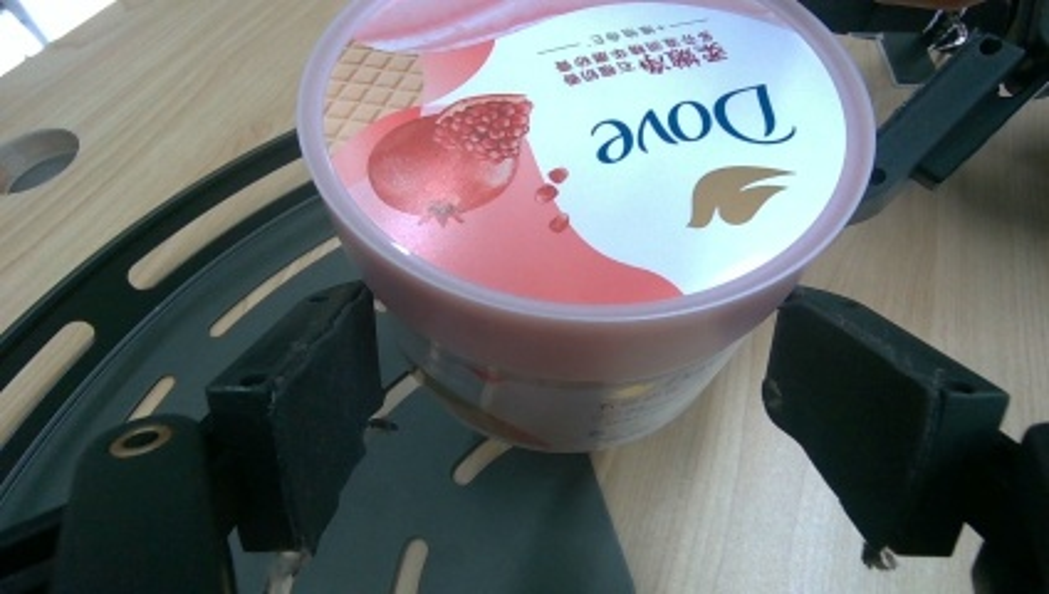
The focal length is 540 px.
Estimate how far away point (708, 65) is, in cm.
8.2
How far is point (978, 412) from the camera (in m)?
0.062
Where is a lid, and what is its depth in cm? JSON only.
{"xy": [572, 152], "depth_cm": 7.4}
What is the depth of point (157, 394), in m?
0.206
